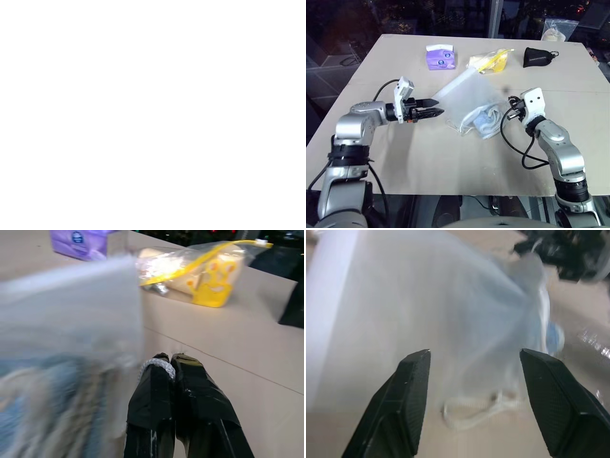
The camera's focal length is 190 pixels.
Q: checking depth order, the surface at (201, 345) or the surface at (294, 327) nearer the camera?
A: surface at (201, 345)
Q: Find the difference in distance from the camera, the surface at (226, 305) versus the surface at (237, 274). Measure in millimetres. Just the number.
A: 55
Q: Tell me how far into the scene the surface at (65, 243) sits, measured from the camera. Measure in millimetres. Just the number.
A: 340
